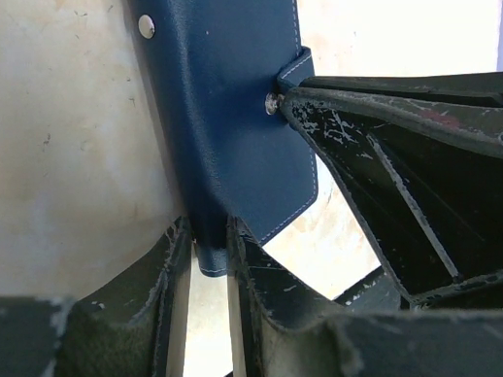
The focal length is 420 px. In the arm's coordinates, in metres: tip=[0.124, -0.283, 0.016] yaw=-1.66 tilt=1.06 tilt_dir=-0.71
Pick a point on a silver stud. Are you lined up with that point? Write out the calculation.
Silver stud: pixel (146, 22)
Spot straight below the gripper: (205, 225)
Error right in the picture ≈ -0.028 m
Error up in the picture ≈ 0.065 m
Picture right, in the arm's axes = (cos(yaw), sin(yaw)) = (cos(-1.66), sin(-1.66)) = (-0.089, -0.996)
Picture up, in the arm's axes = (-sin(yaw), cos(yaw)) = (0.996, -0.089)
Move = error right × picture right + error up × picture up = -0.028 × (-0.089, -0.996) + 0.065 × (0.996, -0.089) = (0.067, 0.022) m
New position = tip + move = (0.124, -0.283) + (0.067, 0.022) = (0.191, -0.261) m
Distance to move = √(0.067² + 0.022²) = 0.071 m
Lined up (within 0.02 m)? 0.071 ≥ 0.02, so no
